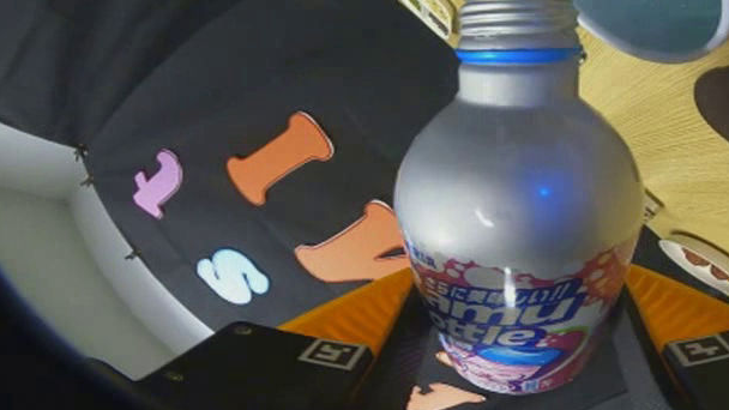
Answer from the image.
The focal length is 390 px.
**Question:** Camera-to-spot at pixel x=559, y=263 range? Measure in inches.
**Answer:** 3.1 inches

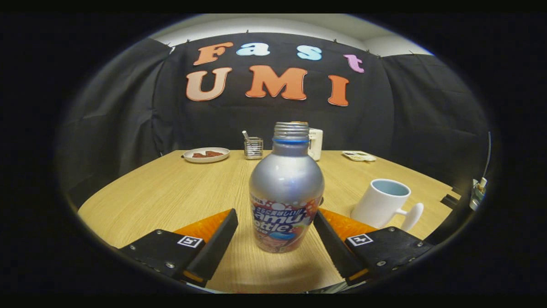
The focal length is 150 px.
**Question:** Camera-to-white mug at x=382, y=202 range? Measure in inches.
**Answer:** 5.3 inches

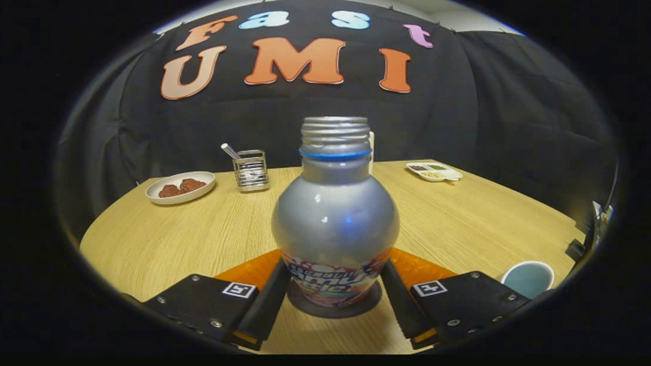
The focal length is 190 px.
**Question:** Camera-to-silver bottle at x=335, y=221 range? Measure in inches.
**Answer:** 3.1 inches

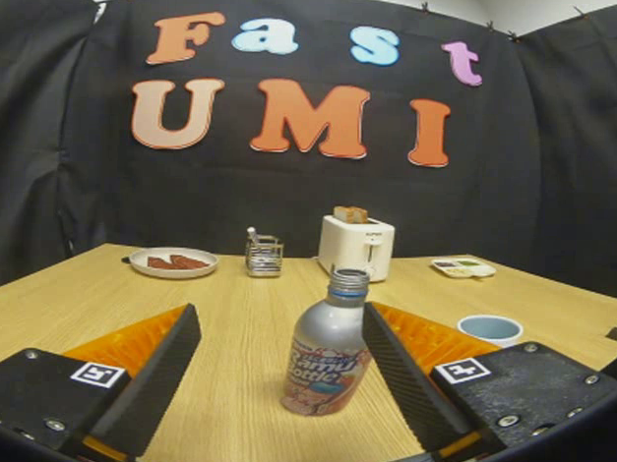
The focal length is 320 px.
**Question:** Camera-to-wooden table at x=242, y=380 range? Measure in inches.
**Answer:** 11.4 inches

